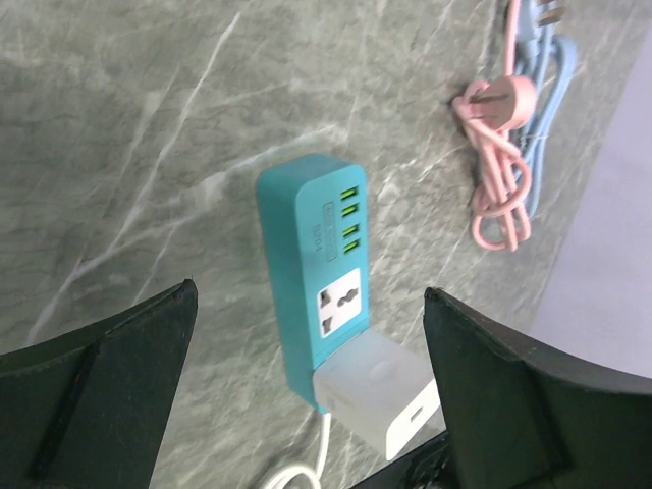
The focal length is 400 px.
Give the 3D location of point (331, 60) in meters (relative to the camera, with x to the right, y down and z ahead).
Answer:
(0.004, -0.098, 0.208)

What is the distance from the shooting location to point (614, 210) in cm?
67.7

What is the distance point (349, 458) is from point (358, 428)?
187 millimetres

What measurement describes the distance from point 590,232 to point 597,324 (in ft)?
0.526

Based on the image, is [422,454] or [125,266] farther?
[422,454]

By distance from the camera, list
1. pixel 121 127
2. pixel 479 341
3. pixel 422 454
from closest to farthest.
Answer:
pixel 479 341
pixel 121 127
pixel 422 454

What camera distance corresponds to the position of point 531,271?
2.000ft

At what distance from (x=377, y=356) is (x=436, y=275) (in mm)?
164

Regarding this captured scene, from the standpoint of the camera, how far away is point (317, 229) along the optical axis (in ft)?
0.643

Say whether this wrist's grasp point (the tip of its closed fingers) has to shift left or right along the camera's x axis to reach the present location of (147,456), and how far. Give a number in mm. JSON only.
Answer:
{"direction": "left", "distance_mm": 44}

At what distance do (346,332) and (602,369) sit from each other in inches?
6.77

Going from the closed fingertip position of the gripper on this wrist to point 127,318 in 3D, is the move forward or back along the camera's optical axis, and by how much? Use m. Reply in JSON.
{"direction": "back", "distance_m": 0.044}

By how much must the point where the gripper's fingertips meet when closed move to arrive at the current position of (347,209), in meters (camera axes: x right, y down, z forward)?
(0.018, -0.037, 0.058)

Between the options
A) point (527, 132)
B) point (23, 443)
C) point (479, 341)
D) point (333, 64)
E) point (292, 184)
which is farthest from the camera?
point (527, 132)

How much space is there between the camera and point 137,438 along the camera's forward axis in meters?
0.104

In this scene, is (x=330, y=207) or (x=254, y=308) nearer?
(x=330, y=207)

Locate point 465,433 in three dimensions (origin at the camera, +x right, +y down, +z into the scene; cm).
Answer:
(3.7, 4.9, 10.5)

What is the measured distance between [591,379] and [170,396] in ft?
0.376

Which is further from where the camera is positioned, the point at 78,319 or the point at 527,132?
the point at 527,132

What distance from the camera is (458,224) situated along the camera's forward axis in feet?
1.231

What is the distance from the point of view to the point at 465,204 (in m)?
0.373

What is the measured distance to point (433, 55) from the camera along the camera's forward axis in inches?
10.51

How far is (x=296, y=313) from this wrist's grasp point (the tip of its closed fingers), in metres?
0.073

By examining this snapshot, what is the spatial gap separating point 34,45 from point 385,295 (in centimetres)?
26.4

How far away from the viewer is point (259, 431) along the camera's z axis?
263 mm

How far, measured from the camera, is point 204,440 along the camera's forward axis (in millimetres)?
231

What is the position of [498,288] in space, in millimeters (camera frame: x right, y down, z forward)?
(228, 55, 520)
